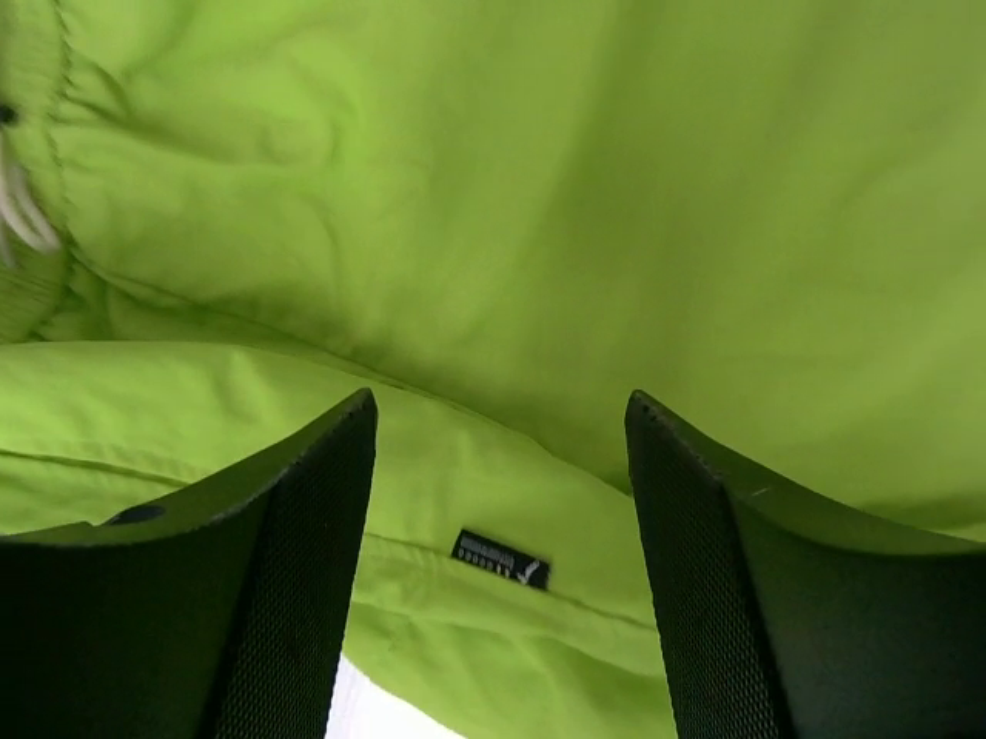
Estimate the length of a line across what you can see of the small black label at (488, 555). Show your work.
True size ≈ 3.6 cm
Endpoints: (455, 542), (548, 578)
Size in the image = √((548 − 455)² + (578 − 542)²) = 100 px
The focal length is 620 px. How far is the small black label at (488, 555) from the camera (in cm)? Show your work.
Depth = focal length × true size / size in the image = 620 × 3.6 / 100 = 22.3 cm
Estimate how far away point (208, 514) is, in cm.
7.3
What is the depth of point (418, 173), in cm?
24.4
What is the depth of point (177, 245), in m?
0.278
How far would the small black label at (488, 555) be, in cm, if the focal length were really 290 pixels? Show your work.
Depth = focal length × true size / size in the image = 290 × 3.6 / 100 = 10.4 cm
